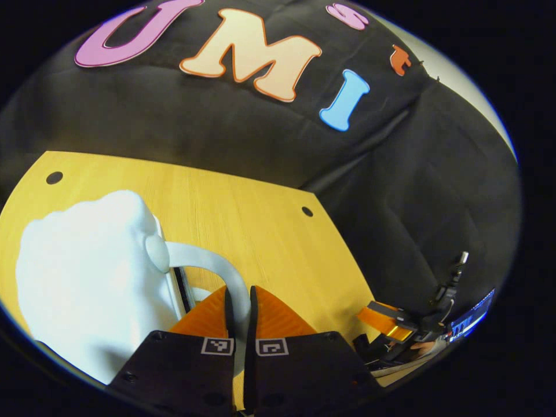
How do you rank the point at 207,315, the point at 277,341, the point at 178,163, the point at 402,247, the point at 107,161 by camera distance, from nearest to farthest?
the point at 277,341, the point at 207,315, the point at 107,161, the point at 178,163, the point at 402,247

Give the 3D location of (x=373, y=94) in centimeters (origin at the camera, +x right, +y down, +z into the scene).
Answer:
(40.9, -50.5, 52.7)

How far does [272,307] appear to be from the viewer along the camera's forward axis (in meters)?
0.10

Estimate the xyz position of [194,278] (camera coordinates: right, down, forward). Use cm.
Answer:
(-14.3, 14.4, 28.3)

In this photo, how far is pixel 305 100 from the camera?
0.47 meters

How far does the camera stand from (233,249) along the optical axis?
38.3 cm

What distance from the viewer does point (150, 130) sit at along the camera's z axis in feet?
1.19

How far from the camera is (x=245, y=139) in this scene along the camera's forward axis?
0.51m

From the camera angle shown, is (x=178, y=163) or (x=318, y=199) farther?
(x=318, y=199)

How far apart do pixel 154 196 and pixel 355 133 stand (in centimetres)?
73.4

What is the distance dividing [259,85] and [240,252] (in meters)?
0.48

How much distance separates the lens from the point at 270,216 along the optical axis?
0.54m

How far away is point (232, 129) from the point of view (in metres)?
0.47

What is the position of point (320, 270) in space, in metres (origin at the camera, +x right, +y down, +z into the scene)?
(0.123, 0.192, 0.478)

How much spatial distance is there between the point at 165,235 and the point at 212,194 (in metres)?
0.20

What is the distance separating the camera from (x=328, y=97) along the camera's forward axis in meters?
0.48

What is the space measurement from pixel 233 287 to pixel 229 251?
0.868 feet

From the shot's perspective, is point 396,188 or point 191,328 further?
point 396,188

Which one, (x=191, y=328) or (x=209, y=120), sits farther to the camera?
(x=209, y=120)

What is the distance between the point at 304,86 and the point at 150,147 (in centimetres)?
48.8

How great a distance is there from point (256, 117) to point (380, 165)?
0.68 metres

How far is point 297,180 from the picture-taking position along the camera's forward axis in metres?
0.74

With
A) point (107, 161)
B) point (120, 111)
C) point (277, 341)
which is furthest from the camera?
point (107, 161)
